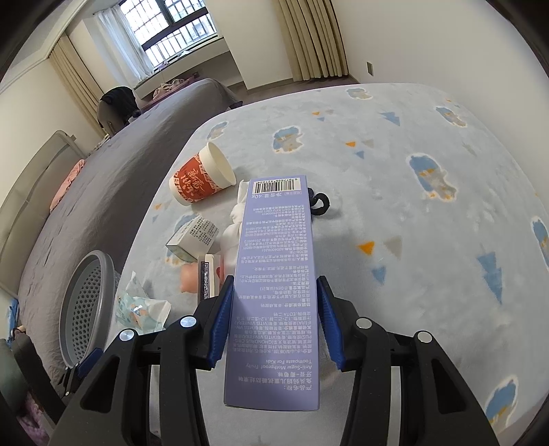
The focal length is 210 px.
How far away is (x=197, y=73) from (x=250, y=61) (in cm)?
95.0

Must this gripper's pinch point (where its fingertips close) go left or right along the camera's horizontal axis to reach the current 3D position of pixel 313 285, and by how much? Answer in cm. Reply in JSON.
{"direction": "right", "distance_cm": 1.8}

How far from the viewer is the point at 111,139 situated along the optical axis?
4.295 ft

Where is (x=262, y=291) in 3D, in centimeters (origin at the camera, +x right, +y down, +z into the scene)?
(-0.7, 2.9, 10.4)

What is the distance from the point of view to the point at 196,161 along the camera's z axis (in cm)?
25.5

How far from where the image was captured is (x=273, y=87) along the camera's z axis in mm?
1810

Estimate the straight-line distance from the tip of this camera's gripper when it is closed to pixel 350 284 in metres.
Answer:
0.080

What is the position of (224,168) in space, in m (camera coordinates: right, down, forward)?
(-0.073, -0.095, 0.287)

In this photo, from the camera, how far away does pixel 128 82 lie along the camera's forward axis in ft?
5.493

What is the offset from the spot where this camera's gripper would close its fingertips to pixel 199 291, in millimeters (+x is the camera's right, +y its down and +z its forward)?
(-69, 14, 46)

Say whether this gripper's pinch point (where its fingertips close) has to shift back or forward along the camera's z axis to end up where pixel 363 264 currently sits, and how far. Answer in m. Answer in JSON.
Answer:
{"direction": "forward", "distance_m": 0.052}

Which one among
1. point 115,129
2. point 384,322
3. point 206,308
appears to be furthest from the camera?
point 115,129

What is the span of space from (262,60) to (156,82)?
138.9 cm

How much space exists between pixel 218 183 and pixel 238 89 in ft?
8.539

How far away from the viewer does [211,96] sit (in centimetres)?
101.3

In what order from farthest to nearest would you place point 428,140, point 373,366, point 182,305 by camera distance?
point 428,140 > point 182,305 > point 373,366

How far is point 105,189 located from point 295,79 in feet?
6.324

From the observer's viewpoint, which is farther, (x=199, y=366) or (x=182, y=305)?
(x=182, y=305)

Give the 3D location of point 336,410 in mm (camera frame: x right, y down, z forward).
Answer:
(48, 139, 118)

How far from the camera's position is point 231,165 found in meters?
0.333

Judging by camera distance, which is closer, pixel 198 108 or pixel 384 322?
pixel 384 322

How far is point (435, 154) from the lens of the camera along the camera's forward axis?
22.1 cm

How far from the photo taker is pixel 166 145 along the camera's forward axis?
2.366ft

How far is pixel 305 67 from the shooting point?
4.922 feet

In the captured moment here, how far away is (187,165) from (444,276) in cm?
32.9

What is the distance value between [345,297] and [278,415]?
0.392ft

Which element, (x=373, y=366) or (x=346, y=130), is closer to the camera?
(x=373, y=366)
